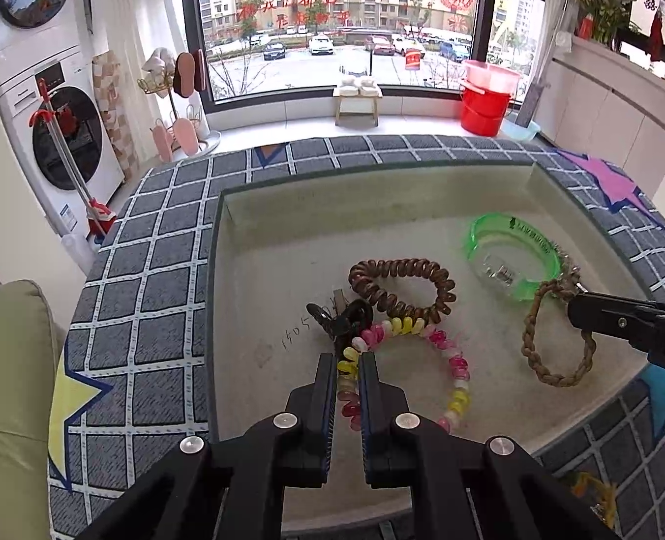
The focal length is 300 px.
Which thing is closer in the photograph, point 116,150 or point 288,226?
point 288,226

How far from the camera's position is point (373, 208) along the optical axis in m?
0.228

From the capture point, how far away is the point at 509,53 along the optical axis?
140.4 centimetres

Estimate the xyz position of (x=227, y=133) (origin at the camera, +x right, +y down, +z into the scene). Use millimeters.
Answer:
(-644, -836, 1649)

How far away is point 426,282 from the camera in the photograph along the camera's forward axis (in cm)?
18.4

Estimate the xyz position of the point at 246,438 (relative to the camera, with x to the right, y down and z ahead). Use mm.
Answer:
(-24, 46, 72)

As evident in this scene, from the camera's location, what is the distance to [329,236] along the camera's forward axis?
8.42 inches

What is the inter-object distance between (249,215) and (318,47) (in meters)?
1.796

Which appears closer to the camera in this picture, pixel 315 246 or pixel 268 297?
pixel 268 297

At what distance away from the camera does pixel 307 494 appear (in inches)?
4.28

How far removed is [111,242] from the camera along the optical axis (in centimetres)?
22.4

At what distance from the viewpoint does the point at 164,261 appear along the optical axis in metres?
0.208

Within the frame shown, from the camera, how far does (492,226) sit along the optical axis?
20.6 centimetres

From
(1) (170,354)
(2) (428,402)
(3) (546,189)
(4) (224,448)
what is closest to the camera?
(4) (224,448)

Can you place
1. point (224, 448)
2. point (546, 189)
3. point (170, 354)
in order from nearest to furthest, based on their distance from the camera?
point (224, 448) < point (170, 354) < point (546, 189)

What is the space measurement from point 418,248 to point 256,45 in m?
1.859

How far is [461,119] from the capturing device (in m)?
1.659

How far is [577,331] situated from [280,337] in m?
0.193

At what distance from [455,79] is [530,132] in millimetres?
610

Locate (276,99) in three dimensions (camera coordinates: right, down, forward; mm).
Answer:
(-349, -1040, 1620)

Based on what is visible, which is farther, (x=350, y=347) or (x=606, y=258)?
(x=606, y=258)

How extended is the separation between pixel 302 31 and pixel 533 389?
6.387 ft

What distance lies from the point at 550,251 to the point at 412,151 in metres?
0.180
